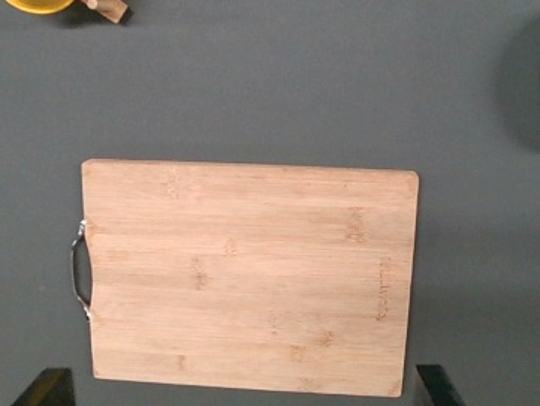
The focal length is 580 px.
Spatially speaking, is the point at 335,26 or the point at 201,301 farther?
the point at 201,301

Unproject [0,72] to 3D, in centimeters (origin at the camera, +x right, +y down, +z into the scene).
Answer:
(-26.8, -13.0, 57.8)

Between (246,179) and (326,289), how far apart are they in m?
0.14

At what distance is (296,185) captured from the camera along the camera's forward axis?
566 mm

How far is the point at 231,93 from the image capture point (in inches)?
22.15

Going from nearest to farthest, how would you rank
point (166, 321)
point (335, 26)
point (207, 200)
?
point (335, 26), point (207, 200), point (166, 321)

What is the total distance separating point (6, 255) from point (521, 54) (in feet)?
1.83

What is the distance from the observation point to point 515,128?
0.55 metres

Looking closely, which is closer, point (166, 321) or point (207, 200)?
point (207, 200)

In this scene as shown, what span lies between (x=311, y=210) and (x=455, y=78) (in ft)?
0.61

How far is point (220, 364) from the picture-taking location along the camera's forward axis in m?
0.62

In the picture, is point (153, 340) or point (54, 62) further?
point (153, 340)

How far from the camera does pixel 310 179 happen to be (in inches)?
22.19

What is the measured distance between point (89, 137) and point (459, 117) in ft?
1.20

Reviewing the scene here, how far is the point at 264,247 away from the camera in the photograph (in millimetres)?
584

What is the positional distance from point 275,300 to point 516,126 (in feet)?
0.96

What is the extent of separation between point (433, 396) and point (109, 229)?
1.655 feet

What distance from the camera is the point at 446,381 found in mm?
137

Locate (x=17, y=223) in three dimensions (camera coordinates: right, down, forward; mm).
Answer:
(-265, 22, 614)

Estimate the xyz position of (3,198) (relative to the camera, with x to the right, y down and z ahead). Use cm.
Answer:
(-27.8, -0.5, 60.9)

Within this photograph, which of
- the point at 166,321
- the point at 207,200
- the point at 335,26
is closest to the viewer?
the point at 335,26

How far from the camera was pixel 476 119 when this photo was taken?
54.8 cm

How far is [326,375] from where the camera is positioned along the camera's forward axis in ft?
2.01
